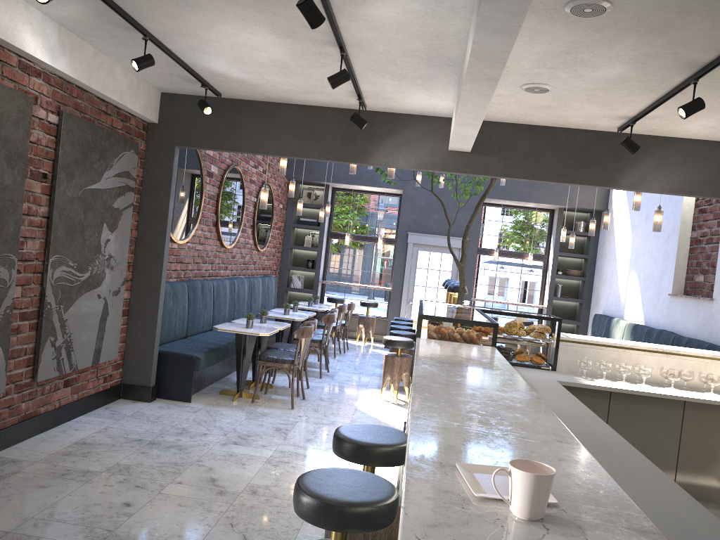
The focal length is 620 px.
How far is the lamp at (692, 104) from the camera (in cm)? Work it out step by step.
Endpoints: (698, 81), (678, 113)
Actual span ≈ 24.3 cm
Apparent span = sqrt((698 - 678)^2 + (113 - 81)^2) = 38 px
Distance = focal length * actual span / apparent span = 620 * 24.3 / 38 = 396.5 cm
